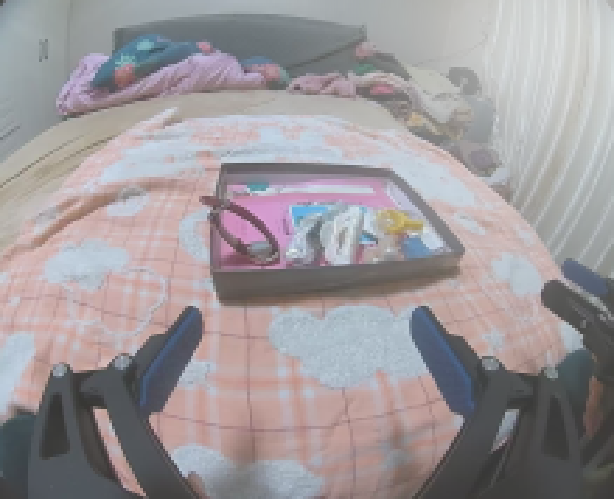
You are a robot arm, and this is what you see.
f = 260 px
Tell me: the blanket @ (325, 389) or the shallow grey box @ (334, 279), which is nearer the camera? The blanket is nearer.
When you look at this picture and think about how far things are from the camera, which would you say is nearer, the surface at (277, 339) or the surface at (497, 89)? The surface at (277, 339) is closer to the camera.
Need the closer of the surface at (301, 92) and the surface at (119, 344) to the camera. The surface at (119, 344) is closer to the camera.
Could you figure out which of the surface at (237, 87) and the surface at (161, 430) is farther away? The surface at (237, 87) is more distant.
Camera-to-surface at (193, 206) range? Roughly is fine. It's roughly 329 mm from the lens.
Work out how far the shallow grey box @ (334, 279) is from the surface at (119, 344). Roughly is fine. Straight line: 219 mm.
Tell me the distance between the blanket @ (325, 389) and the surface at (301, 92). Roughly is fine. The distance is about 1442 mm.
